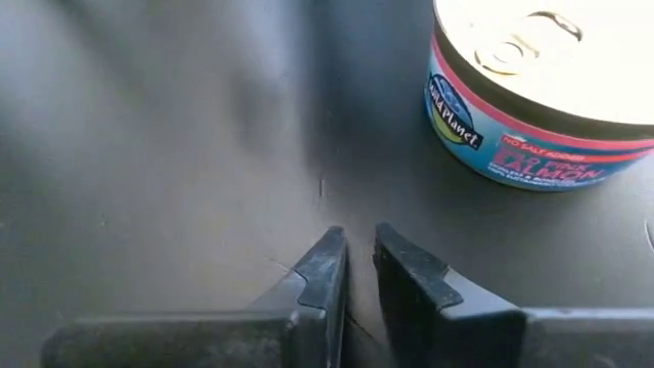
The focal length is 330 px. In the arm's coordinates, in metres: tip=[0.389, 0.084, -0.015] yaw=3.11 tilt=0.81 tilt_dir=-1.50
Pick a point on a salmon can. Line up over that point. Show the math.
Salmon can: at (531, 97)
Going straight down, the gripper lands at: (365, 242)
Error right in the image: about 0.038 m
Error up in the image: about 0.018 m
Image right, in the arm's axes = (cos(yaw), sin(yaw)) = (cos(3.11), sin(3.11)) = (-1.000, 0.032)
Image up, in the arm's axes = (-sin(yaw), cos(yaw)) = (-0.032, -1.000)
Move = error right * image right + error up * image up = 0.038 * (-1.000, 0.032) + 0.018 * (-0.032, -1.000) = (-0.039, -0.017) m
Goal = tip + move = (0.389, 0.084) + (-0.039, -0.017) = (0.350, 0.067) m
Distance to move = sqrt((-0.039)^2 + (-0.017)^2) = 0.043 m
Lined up before moving (within 0.02 m)? 0.043 >= 0.02, so no
